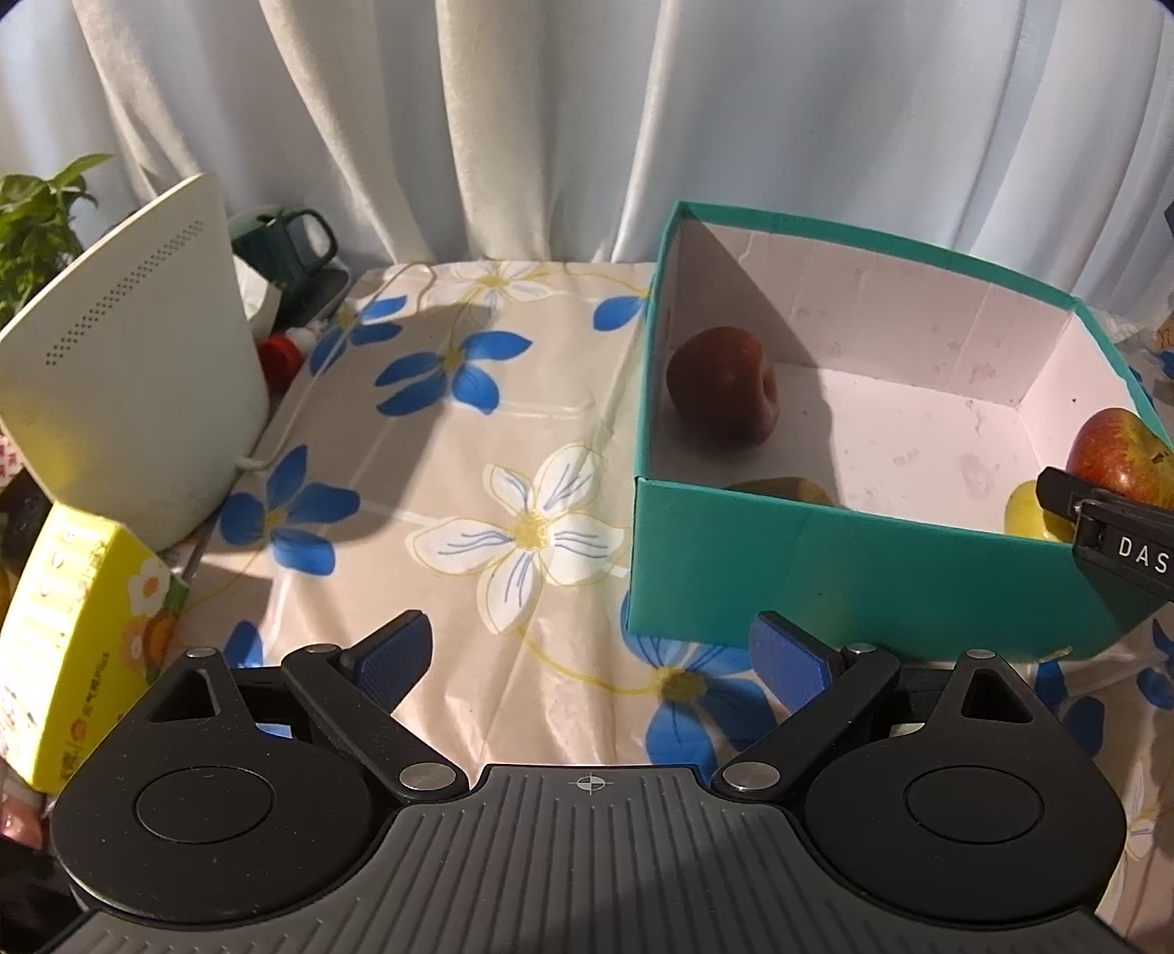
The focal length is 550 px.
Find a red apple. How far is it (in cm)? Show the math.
Location: (723, 389)
Edges: (707, 328), (738, 447)
Size in the image = √((738 − 707)² + (447 − 328)²) = 123 px
Physical size ≈ 6.2 cm
Depth = focal length × physical size / size in the image = 550 × 6.2 / 123 = 27.7 cm
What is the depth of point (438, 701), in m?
0.22
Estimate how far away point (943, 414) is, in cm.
31.4
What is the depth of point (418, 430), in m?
0.32
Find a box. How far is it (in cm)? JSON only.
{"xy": [935, 376], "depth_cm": 32.0}
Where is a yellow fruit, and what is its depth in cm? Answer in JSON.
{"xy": [1025, 518], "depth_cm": 22.3}
